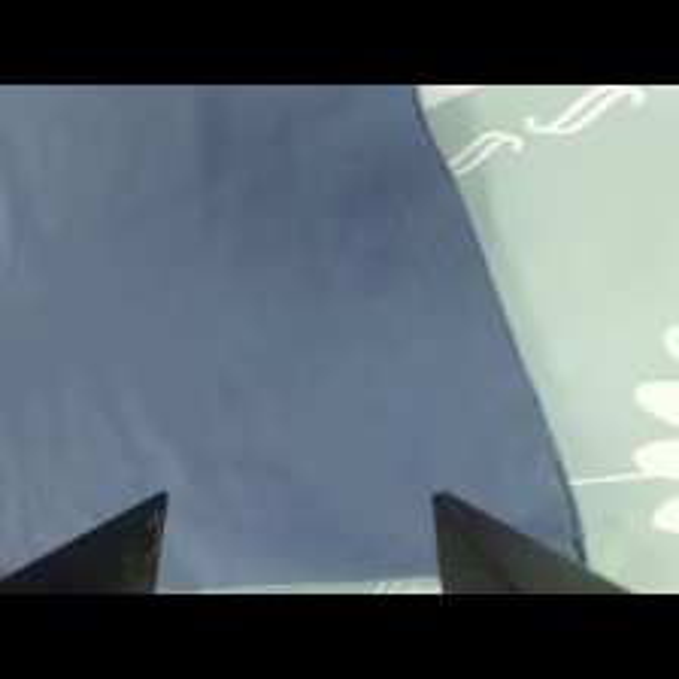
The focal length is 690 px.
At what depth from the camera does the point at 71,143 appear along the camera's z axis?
0.316m

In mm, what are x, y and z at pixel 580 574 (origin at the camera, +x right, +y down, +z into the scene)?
(58, 40, 140)

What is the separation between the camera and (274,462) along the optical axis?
0.303m

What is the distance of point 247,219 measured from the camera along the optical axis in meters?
0.279

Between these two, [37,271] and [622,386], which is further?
[37,271]

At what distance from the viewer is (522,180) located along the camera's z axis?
0.743 feet

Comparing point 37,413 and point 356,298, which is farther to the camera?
point 37,413

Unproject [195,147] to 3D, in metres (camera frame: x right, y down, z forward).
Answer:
(-0.040, -0.094, 0.282)

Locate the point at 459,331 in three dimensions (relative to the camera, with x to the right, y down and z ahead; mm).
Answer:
(59, -16, 247)

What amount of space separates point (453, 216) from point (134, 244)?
14.6 cm

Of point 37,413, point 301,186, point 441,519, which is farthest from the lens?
point 37,413

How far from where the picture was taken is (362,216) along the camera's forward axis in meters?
0.254

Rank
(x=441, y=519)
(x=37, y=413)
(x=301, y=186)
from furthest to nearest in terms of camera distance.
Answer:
(x=37, y=413) → (x=301, y=186) → (x=441, y=519)

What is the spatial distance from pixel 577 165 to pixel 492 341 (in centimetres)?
6.2

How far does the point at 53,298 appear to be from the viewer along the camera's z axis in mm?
346

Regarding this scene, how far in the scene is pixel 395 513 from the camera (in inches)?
10.88

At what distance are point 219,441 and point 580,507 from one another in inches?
6.06

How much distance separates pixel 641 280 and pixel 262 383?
14.9cm

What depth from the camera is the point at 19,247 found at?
34.6 centimetres

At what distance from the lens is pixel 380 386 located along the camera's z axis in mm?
268

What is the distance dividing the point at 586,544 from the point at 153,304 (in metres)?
0.203

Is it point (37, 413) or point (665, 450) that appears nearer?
point (665, 450)

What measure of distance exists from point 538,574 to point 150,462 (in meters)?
0.238
